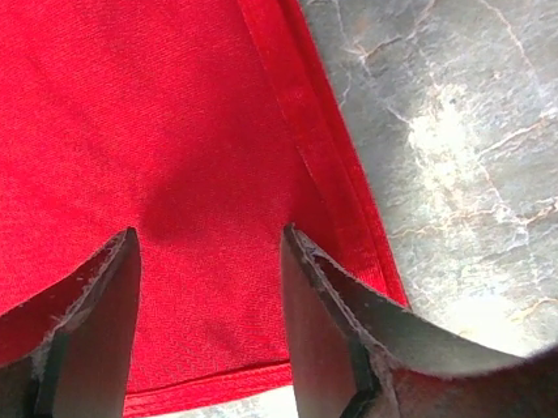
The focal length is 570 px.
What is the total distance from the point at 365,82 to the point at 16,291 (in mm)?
127

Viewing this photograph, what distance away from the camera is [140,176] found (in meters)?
0.151

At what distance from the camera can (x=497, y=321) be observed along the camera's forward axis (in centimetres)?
16.2

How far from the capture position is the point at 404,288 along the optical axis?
0.160 m

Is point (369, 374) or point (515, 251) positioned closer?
point (369, 374)

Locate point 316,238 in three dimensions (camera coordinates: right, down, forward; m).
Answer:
(0.010, 0.008, 0.154)

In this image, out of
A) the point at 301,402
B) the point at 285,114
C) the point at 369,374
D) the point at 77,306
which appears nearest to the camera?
the point at 369,374

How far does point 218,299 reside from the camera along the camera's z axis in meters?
0.168

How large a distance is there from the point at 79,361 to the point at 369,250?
3.62 inches

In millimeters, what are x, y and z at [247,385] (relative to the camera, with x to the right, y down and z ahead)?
(-11, 56, 184)

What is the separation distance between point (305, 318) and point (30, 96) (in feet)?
0.304

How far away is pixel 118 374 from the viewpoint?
11.0 cm

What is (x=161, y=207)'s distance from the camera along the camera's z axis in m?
0.155

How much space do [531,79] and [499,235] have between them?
40 millimetres

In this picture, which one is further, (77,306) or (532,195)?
(532,195)

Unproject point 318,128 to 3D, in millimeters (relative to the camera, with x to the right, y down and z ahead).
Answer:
(9, -20, 139)

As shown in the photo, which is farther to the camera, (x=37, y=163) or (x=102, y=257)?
(x=37, y=163)

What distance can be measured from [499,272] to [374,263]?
0.032 meters

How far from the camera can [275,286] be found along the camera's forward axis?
0.537ft

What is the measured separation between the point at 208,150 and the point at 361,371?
86 millimetres

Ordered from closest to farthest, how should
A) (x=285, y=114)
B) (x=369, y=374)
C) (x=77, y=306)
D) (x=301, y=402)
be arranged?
(x=369, y=374) → (x=77, y=306) → (x=301, y=402) → (x=285, y=114)

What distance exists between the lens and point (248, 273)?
0.532 ft

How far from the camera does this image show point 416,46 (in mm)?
127
